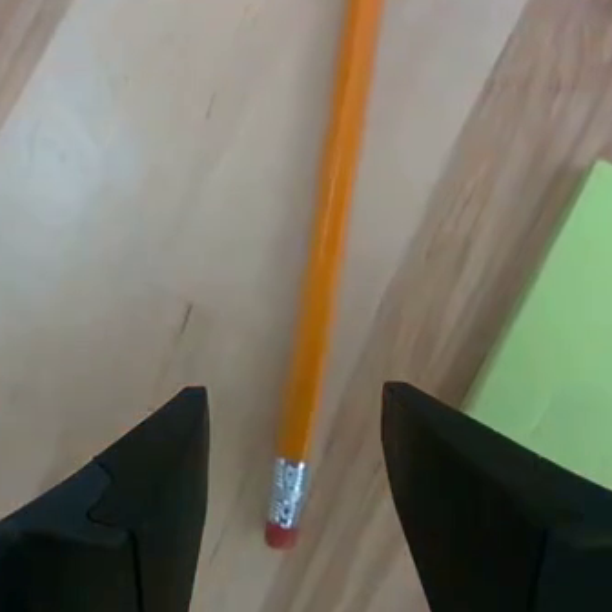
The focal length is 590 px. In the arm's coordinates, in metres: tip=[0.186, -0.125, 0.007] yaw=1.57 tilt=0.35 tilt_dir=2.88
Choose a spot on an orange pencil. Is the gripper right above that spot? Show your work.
Orange pencil: at (326, 246)
Going straight down, the gripper lands at: (280, 395)
Gap right in the image ≈ 0.010 m
Gap up in the image ≈ 0.032 m
Image right, in the arm's axes = (cos(yaw), sin(yaw)) = (cos(1.57), sin(1.57)) = (0.001, 1.000)
Image up, in the arm's axes = (-sin(yaw), cos(yaw)) = (-1.000, 0.001)
Move = gap right × image right + gap up × image up = 0.010 × (0.001, 1.000) + 0.032 × (-1.000, 0.001) = (-0.032, 0.010) m
New position = tip + move = (0.186, -0.125) + (-0.032, 0.010) = (0.154, -0.115) m
Distance to move = √((-0.032)² + 0.010²) = 0.034 m
Lined up (within 0.02 m)? 0.034 ≥ 0.02, so no
